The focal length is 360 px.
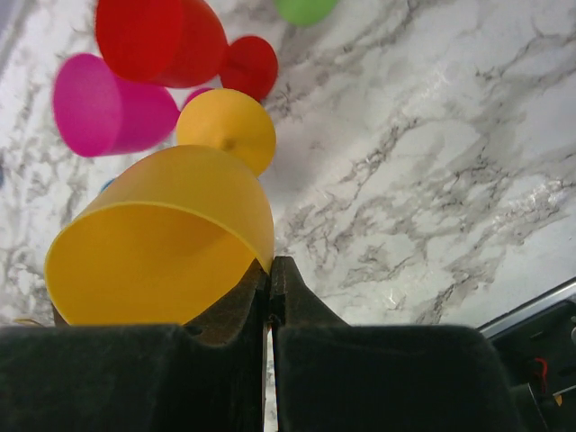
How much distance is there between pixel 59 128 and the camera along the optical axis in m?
0.31

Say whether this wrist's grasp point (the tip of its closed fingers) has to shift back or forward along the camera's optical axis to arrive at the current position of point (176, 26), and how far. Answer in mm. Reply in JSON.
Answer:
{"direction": "forward", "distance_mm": 98}

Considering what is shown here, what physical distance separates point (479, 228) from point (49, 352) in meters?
0.37

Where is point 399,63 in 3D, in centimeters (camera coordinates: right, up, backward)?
(10.7, 15.0, -34.3)

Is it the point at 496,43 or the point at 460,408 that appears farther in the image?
the point at 496,43

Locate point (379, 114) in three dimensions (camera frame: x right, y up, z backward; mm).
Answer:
(91, 105, -359)

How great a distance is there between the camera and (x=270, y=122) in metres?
0.26

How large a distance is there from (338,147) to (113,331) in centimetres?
36.5

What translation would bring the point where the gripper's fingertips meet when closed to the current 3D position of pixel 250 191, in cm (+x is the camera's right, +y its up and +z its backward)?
(-1.0, 3.0, -0.3)

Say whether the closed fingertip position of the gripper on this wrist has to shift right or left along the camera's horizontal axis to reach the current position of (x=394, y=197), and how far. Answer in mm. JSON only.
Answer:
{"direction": "right", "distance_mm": 116}

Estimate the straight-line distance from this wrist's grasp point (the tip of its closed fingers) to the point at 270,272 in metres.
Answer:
0.03

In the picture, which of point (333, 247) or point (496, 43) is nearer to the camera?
point (496, 43)

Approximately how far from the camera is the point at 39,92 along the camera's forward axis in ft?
1.78

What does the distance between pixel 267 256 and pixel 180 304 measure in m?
0.06

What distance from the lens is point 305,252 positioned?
42.0 cm

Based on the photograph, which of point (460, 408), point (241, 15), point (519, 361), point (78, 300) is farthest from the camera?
point (241, 15)

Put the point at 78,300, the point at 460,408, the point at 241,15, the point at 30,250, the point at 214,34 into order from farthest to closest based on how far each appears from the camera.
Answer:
the point at 30,250, the point at 241,15, the point at 214,34, the point at 78,300, the point at 460,408

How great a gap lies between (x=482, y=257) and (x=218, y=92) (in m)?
0.29

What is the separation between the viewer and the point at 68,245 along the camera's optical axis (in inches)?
5.19

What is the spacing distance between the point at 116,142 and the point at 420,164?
0.28 m

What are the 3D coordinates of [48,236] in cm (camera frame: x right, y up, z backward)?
(-41.4, -3.2, -60.1)

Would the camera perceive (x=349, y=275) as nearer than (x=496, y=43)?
No

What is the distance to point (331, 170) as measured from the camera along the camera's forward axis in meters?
0.39

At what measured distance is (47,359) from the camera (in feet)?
0.11

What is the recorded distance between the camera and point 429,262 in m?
0.37

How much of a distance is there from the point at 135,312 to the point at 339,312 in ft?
0.98

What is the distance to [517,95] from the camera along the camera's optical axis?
31.1 centimetres
